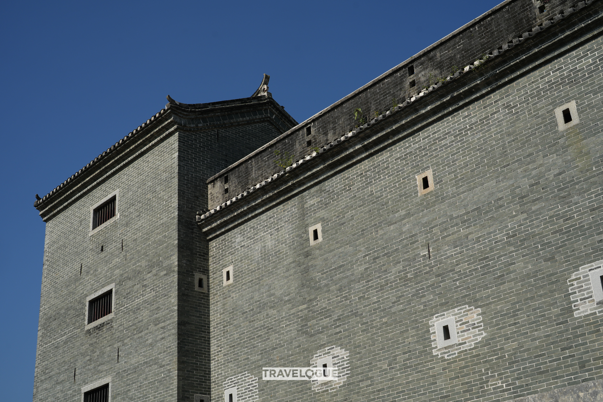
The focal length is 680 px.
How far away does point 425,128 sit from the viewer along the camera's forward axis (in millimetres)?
13969

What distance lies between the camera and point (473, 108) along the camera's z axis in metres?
13.2

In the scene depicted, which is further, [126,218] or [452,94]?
[126,218]

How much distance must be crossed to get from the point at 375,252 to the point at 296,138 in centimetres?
426

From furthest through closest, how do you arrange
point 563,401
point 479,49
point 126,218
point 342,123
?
point 126,218 > point 342,123 > point 479,49 > point 563,401

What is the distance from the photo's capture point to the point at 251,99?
823 inches

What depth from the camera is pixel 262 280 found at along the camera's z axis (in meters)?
16.4

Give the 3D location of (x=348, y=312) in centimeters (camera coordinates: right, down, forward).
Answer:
(98, 230, 1416)

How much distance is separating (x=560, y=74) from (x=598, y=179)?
2.14 m

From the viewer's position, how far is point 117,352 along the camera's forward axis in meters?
18.2

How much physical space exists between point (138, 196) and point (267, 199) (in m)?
4.50

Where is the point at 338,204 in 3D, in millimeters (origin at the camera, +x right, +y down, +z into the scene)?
(814, 74, 15227)

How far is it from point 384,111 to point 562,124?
159 inches

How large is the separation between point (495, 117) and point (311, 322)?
581 centimetres

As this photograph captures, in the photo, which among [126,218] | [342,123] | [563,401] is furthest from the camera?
[126,218]

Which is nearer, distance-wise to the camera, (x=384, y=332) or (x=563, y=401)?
(x=563, y=401)

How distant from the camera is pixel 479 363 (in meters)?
11.7

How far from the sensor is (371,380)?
43.7ft

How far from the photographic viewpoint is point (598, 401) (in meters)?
10.2

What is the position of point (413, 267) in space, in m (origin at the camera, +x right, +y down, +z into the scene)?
(2.18, 1.29, 13.28)

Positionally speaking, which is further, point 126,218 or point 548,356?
point 126,218

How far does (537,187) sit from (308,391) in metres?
6.36

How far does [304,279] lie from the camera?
15.4 meters
